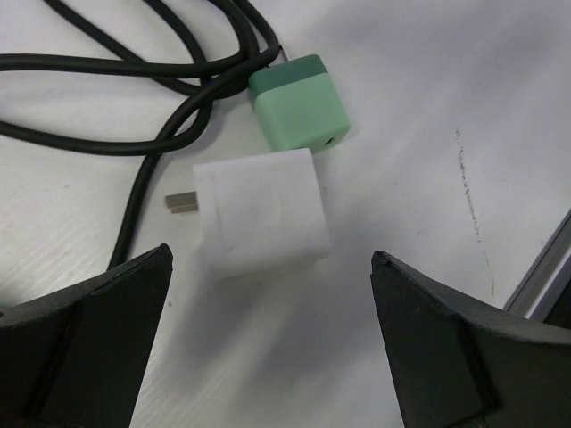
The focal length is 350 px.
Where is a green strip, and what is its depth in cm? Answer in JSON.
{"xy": [300, 69], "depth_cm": 17.6}
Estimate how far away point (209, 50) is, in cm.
20.0
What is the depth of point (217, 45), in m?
0.201
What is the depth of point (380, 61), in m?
0.212
